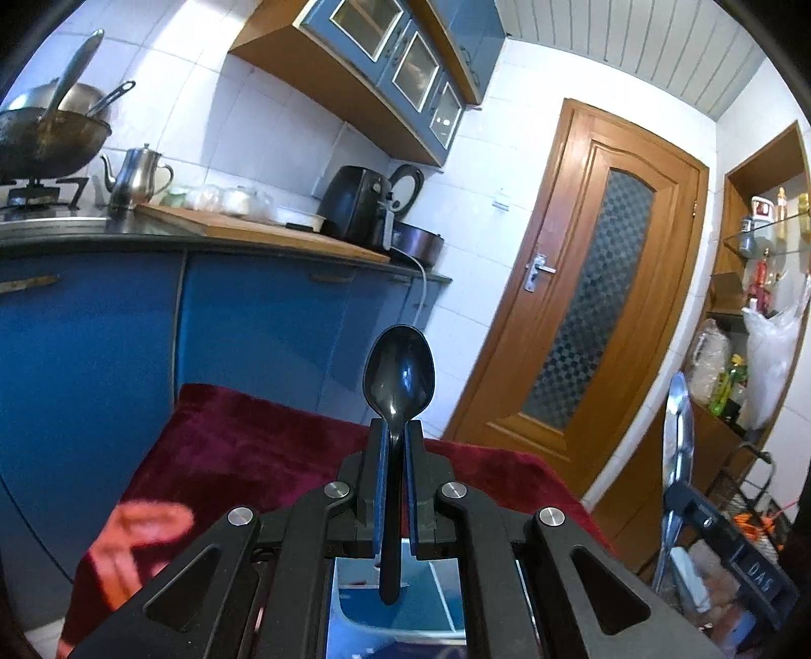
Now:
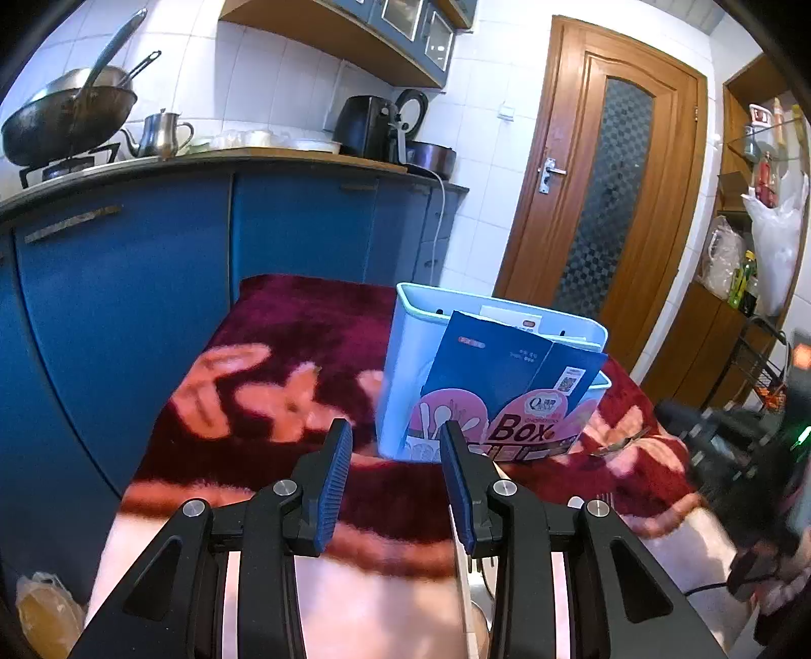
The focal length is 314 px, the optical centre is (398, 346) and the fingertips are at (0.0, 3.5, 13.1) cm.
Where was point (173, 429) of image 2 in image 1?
[93, 586]
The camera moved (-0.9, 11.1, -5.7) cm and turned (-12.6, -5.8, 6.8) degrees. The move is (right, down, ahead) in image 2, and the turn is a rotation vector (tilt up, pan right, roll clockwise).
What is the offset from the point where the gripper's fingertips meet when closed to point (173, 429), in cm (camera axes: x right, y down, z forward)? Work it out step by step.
Match in image 1: (93, 586)
Lens distortion: too large to triangulate
Estimated depth ≈ 19.3 cm
Right of the camera ≈ -17.7 cm
Down from the camera ≈ 6.5 cm
Offset = (right, down, depth) − fingertips = (-17.7, 6.5, 19.3) − (0.0, 3.5, 13.1) = (-17.7, 3.0, 6.2) cm
Is that point where the fingertips would close? no
